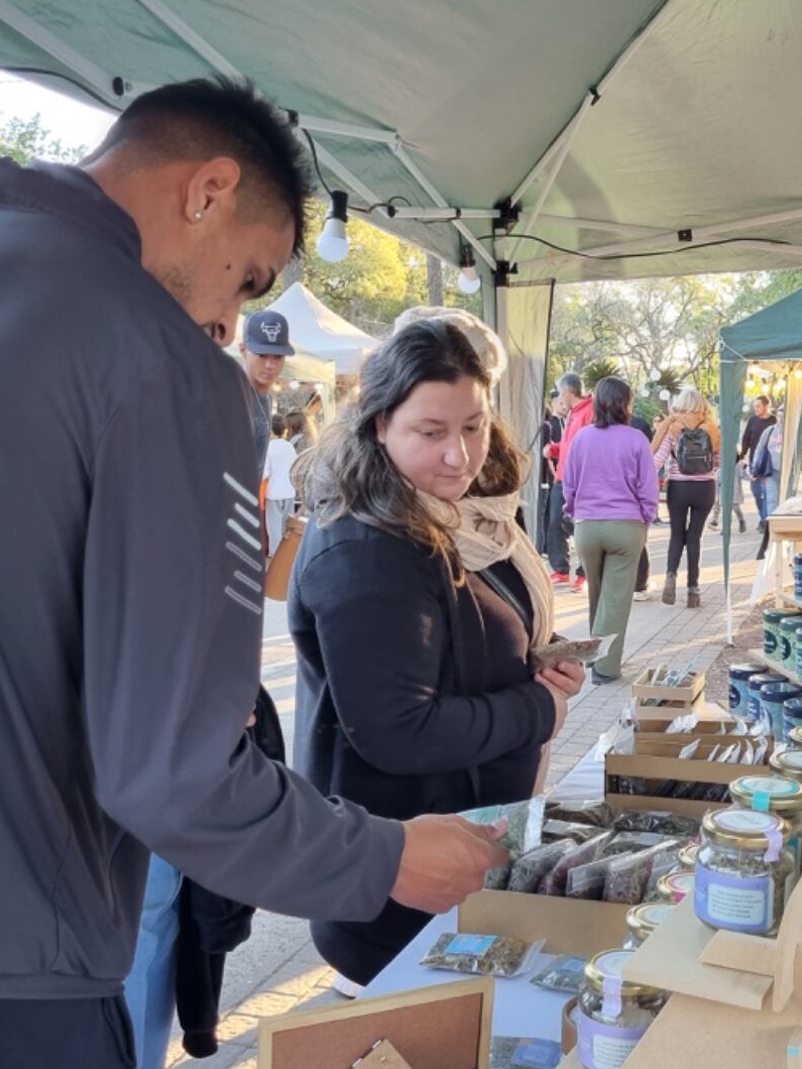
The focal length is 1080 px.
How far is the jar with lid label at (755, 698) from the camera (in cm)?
301.4
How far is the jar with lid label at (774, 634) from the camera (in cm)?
426.2
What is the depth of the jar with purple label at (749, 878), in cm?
93.6
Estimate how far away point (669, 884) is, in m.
1.31
